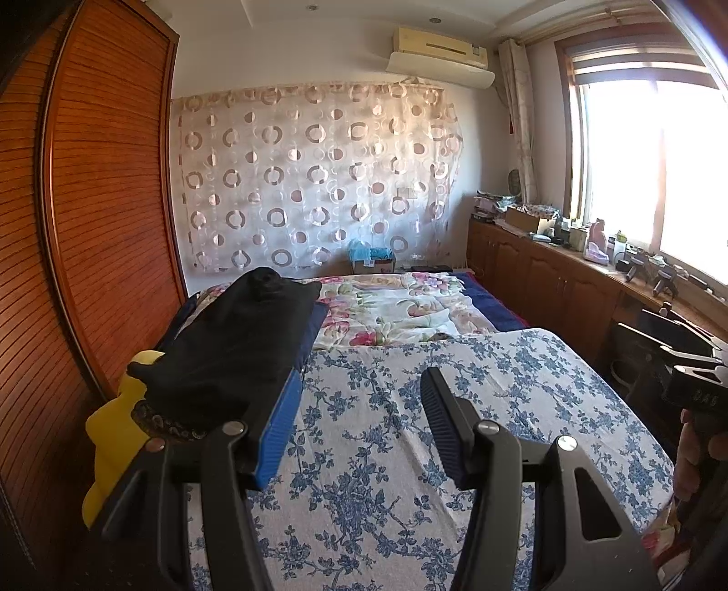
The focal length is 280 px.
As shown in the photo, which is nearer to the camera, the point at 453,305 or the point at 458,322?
the point at 458,322

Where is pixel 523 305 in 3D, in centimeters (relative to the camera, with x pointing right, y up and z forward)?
(108.2, -2.3, 166.7)

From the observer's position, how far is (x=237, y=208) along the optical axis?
6.028ft

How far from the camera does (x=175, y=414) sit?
213 millimetres

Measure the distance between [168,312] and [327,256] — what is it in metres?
1.335

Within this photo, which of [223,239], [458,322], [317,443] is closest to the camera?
[317,443]

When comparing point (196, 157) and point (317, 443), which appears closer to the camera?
point (317, 443)

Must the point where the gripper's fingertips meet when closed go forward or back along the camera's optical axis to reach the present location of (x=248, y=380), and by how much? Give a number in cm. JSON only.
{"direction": "forward", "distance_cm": 12.3}

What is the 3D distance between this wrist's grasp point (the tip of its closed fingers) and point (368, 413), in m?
0.250

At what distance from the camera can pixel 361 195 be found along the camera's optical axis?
1.984 m

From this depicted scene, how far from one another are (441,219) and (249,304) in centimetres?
207.5

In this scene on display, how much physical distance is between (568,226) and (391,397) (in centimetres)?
185.5

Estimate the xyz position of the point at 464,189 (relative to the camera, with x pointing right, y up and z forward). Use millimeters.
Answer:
(844, 932, 2079)

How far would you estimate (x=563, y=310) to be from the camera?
1297 millimetres

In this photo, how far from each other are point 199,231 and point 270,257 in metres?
0.616

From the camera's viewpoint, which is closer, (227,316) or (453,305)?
(227,316)

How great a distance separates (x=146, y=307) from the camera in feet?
2.664

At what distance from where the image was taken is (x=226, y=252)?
195.3 cm

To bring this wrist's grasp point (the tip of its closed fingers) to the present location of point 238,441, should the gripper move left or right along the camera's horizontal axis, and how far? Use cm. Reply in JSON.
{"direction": "left", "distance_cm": 3.6}

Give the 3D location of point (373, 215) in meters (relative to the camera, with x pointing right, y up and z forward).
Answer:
(0.087, 0.656, 2.065)

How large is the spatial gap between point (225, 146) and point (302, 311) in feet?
6.307

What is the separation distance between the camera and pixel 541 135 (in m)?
1.544

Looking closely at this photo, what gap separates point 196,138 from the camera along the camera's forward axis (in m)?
1.538

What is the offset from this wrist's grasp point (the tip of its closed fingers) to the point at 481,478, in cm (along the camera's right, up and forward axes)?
(3.3, -1.4, -7.0)

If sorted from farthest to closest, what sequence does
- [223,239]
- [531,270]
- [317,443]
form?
[223,239], [531,270], [317,443]

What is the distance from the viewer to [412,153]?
1887 mm

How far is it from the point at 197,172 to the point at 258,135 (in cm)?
53.2
